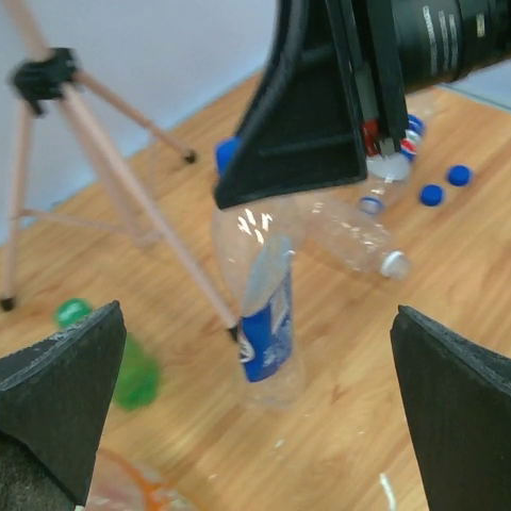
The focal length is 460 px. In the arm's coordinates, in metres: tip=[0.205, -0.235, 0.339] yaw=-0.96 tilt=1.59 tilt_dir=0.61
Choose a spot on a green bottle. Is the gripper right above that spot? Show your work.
Green bottle: at (139, 367)
Spot straight below the gripper: below the picture
Error right in the picture: about -0.158 m
Error up in the picture: about 0.123 m
Picture right, in the arm's axes = (cos(yaw), sin(yaw)) = (cos(-0.96), sin(-0.96)) = (0.574, -0.819)
Picture up, in the arm's axes = (-sin(yaw), cos(yaw)) = (0.819, 0.574)
Move = error right * picture right + error up * picture up = -0.158 * (0.574, -0.819) + 0.123 * (0.819, 0.574) = (0.010, 0.200) m
Goal = tip + move = (0.205, -0.235) + (0.010, 0.200) = (0.215, -0.035) m
Length of the move = sqrt(0.010^2 + 0.200^2) = 0.200 m
Lined up (within 0.02 m)? 0.200 >= 0.02, so no
